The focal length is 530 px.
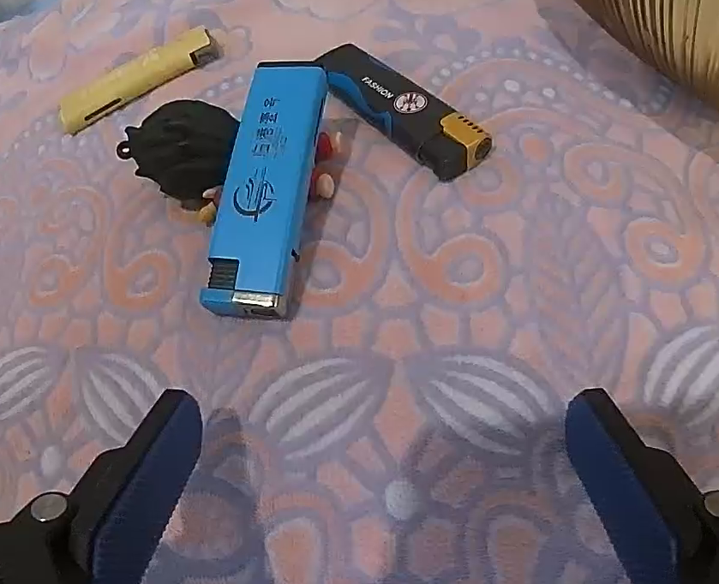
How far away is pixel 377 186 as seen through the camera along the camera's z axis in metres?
0.165

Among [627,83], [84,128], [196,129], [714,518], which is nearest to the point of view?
[714,518]

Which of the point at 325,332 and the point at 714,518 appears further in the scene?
the point at 325,332

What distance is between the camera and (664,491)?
0.233 feet

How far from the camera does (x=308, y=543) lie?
0.359ft

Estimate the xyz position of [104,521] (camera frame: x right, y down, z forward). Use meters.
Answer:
(-0.039, 0.036, 0.069)

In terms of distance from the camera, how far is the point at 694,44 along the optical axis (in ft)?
0.386

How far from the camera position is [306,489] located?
0.117 metres

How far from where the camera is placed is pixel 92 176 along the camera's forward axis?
18.8 centimetres

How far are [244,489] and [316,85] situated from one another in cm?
11.6

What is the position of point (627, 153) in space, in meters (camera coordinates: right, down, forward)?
(0.090, -0.046, 0.157)

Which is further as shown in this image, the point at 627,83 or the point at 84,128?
the point at 84,128

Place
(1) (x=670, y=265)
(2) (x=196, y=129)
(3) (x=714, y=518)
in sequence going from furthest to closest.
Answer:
(2) (x=196, y=129)
(1) (x=670, y=265)
(3) (x=714, y=518)

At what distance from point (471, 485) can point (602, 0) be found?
151 millimetres

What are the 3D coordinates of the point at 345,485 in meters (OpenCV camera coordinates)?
(-0.003, 0.045, 0.116)

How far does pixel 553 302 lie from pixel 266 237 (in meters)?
0.078

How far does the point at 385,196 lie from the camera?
0.162 meters

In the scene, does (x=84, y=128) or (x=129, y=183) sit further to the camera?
(x=84, y=128)

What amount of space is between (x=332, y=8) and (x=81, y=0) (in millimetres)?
171

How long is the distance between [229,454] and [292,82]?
0.358 feet

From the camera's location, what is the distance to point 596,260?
0.137m

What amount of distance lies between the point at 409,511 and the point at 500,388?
0.121 feet

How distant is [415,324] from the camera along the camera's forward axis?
0.137 m
